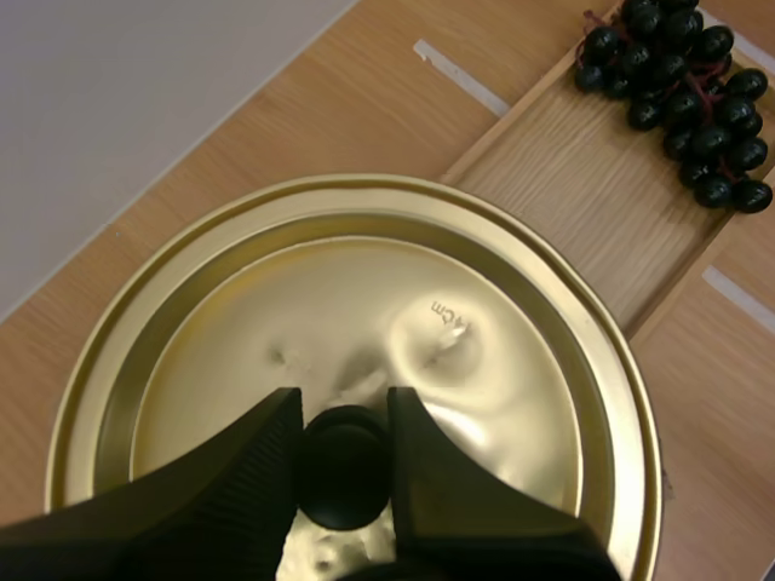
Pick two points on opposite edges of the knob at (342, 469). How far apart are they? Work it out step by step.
True size ≈ 2.9 cm
Edge pixels: (342, 407), (342, 530)
Size in pixels = 530 - 407 = 123 px
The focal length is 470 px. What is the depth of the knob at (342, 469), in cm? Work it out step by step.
Distance from the camera = focal length · true size / size in pixels = 470 · 2.9 / 123 = 11.1 cm
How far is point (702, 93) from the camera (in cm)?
29.8
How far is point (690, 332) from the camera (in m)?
0.304
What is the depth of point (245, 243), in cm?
14.5
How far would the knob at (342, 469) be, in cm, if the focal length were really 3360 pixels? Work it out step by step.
Distance from the camera = focal length · true size / size in pixels = 3360 · 2.9 / 123 = 79.2 cm
